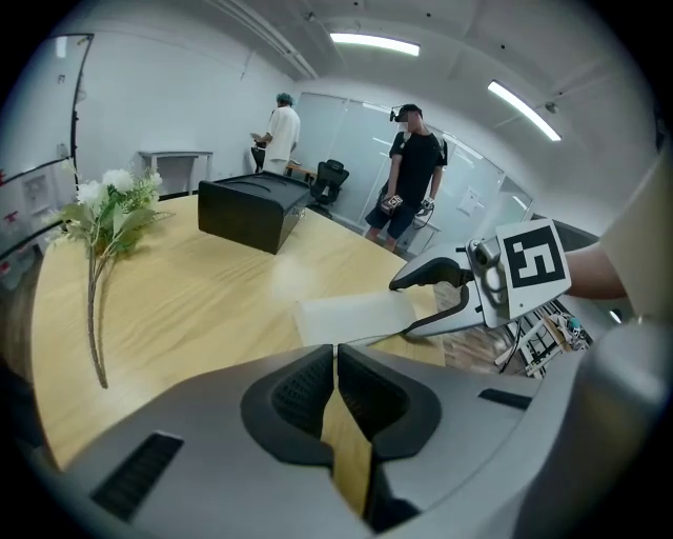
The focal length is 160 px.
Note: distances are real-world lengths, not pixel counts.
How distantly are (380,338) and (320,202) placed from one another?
118.14 inches

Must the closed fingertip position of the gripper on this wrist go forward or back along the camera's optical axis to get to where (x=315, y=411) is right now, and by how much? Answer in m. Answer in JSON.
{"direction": "back", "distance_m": 0.032}

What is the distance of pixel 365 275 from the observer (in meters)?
0.288

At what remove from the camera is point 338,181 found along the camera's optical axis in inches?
99.14

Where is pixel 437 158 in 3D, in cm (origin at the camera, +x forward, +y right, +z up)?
(107.2, 88.1, 92.7)

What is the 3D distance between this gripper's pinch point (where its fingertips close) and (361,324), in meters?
0.059

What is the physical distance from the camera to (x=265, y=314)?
0.158 meters

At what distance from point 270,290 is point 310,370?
12.9cm

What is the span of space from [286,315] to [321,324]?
0.146 feet

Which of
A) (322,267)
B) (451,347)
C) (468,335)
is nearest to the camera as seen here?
(322,267)

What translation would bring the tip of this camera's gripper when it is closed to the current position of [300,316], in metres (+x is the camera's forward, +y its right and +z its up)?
(0.041, -0.042, 0.004)

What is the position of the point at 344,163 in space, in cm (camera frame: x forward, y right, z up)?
(287.9, 18.6, 206.7)

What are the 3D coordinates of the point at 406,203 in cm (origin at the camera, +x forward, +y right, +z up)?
(130.1, 63.6, 56.1)

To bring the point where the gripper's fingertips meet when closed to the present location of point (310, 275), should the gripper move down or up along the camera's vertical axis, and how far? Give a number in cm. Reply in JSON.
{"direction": "up", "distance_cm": 4.0}

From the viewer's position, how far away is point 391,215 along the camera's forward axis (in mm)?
1381

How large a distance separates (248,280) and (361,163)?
3372 millimetres

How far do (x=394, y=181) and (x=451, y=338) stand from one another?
165.2 centimetres

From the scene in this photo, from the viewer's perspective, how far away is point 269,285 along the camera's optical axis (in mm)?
190

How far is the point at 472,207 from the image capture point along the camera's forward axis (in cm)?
253.9

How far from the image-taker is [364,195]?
304.5cm

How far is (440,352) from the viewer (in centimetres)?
18.9

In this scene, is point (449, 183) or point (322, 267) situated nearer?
point (322, 267)

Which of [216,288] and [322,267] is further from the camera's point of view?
[322,267]

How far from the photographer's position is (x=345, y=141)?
2.685 meters

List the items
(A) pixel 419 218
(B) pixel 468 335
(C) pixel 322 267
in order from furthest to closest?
(A) pixel 419 218
(B) pixel 468 335
(C) pixel 322 267

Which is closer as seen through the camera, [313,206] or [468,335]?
[468,335]

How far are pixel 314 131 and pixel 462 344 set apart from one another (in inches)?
169.55
